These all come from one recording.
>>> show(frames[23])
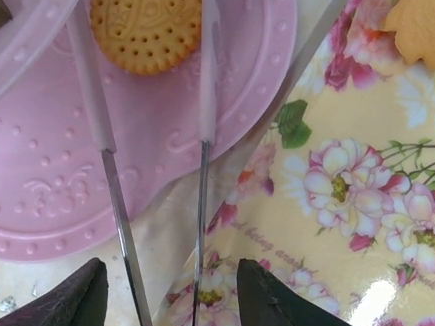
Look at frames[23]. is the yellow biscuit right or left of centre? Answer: Left
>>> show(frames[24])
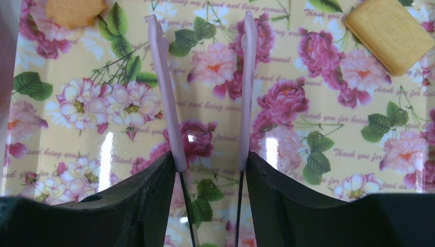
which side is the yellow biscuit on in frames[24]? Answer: Right
